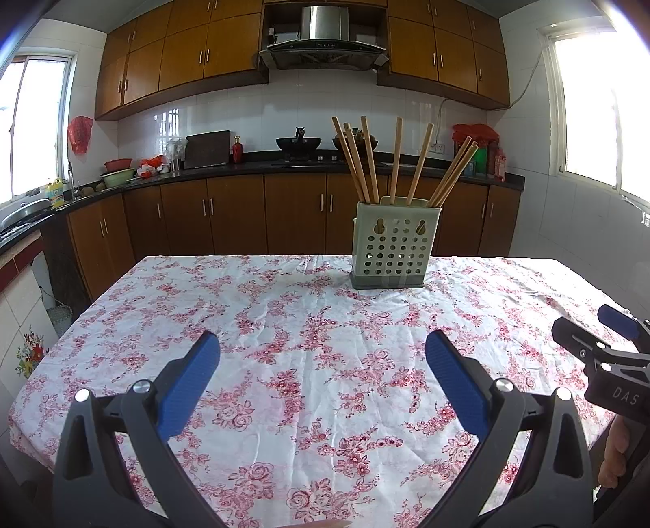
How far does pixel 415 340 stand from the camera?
0.958ft

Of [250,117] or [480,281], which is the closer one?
[480,281]

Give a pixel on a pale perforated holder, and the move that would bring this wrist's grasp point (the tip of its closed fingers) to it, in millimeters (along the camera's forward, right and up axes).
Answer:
(393, 251), offset (251, 110, 57)

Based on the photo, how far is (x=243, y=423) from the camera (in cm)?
18.3

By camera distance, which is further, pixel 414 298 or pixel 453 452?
pixel 414 298

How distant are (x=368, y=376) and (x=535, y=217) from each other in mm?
1944

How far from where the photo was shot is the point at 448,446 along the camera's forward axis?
0.16m

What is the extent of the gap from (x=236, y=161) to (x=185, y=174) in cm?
47.7

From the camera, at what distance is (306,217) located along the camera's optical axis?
1.53 metres

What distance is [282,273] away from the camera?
17.68 inches

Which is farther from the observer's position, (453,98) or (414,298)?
(453,98)

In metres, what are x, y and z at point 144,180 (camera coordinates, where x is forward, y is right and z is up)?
(1.458, -1.364, 0.643)

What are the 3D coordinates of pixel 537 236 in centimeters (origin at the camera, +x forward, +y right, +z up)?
(133.4, 158.1, 20.8)

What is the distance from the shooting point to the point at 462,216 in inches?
60.86

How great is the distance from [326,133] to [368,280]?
1.77 m

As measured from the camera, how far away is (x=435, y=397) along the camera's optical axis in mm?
210

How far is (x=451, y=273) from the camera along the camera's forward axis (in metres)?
0.47

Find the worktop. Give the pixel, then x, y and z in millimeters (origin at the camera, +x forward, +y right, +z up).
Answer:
[284, 325], at (318, -50, -79)

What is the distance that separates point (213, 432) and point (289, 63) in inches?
82.93
